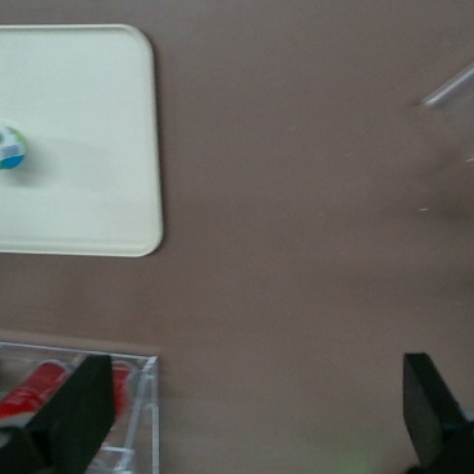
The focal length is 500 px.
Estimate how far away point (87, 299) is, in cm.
61.9
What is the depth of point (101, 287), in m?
0.61
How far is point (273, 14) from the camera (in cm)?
52.7
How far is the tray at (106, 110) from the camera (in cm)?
59.7
